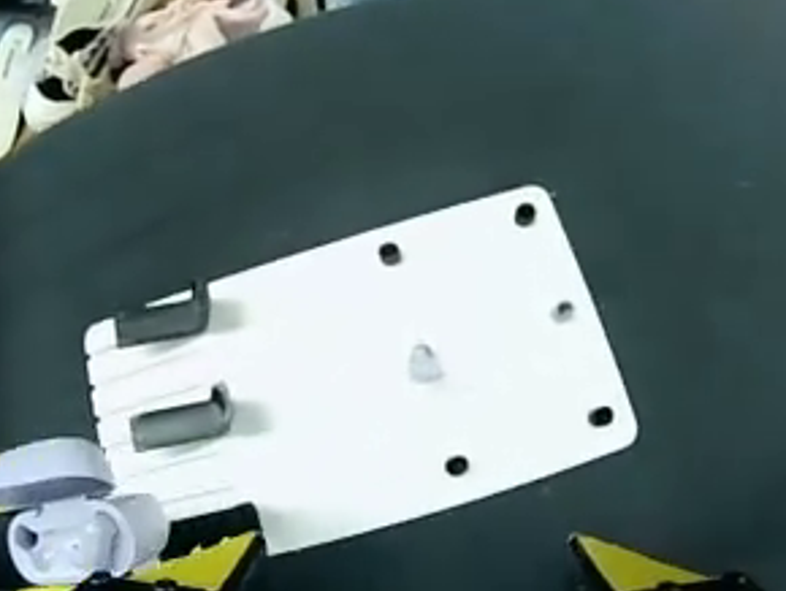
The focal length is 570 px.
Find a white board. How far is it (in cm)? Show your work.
Location: (361, 435)
Endpoints: (310, 250), (397, 521)
Size in the image = √((397 − 310)² + (521 − 250)²) = 285 px
Physical size ≈ 15.8 cm
Depth = focal length × physical size / size in the image = 570 × 15.8 / 285 = 31.6 cm
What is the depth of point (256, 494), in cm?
29.1
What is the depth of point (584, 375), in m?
0.298
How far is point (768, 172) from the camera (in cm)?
33.4
